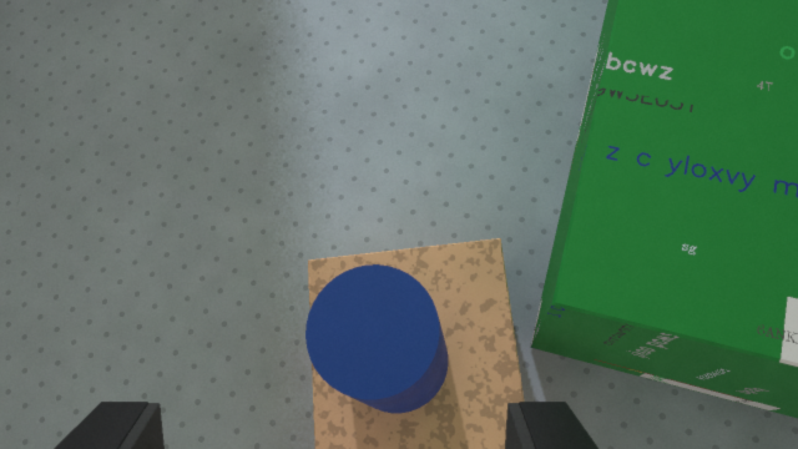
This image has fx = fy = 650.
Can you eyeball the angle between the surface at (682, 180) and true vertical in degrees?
90

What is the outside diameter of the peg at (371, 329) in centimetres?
3.4

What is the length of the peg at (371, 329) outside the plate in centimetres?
5.7

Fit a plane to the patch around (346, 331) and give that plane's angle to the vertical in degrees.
90

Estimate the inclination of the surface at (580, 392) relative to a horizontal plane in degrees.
0

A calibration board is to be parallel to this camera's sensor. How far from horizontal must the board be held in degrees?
20

